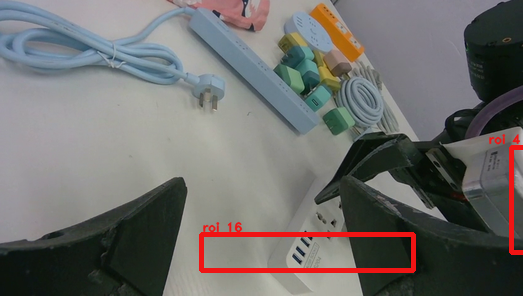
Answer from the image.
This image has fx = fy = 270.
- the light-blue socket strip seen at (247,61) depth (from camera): 36.7 cm.
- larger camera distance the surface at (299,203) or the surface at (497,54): The surface at (299,203).
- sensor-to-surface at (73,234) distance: 7.5 cm.
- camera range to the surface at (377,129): 53.9 cm.
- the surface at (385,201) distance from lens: 10.3 cm.
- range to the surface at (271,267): 27.3 cm.
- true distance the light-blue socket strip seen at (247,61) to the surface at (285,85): 6.7 cm.
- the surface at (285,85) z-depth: 39.6 cm.
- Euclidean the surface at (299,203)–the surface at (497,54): 24.1 cm.
